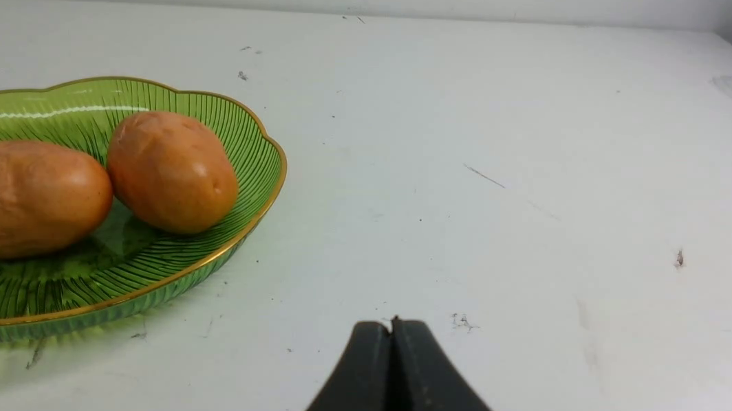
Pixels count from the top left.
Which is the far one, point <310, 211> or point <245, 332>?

Point <310, 211> lies farther out.

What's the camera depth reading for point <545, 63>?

Depth: 0.648 m.

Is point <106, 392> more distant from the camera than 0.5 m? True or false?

False

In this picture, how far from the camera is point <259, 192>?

Its depth is about 0.375 m.

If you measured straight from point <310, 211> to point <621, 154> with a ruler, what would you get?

I get 0.257 m.

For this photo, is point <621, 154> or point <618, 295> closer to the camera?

Point <618, 295> is the nearer one.

